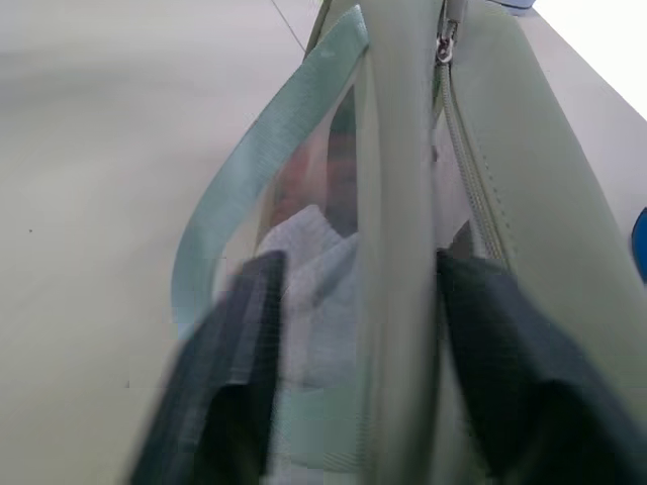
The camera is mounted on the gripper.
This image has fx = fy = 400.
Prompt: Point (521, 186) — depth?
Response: 10.3 centimetres

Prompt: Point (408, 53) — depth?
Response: 11.4 centimetres

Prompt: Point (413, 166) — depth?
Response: 9.6 centimetres

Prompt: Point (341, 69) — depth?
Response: 12.7 centimetres

